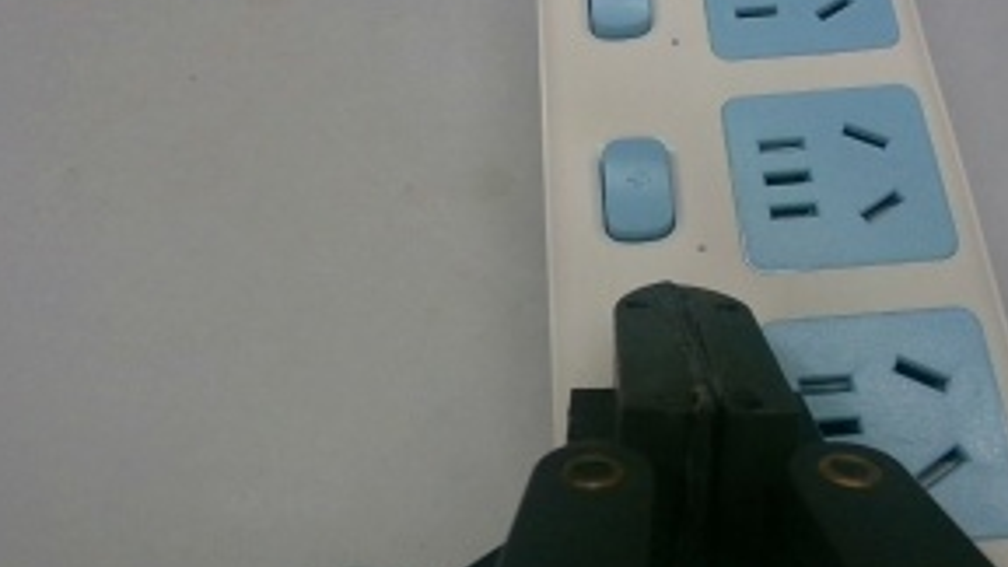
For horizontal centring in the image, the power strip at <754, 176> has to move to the left.
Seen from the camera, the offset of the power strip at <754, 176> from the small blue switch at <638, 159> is 2 centimeters right, 0 centimeters down and 0 centimeters back.
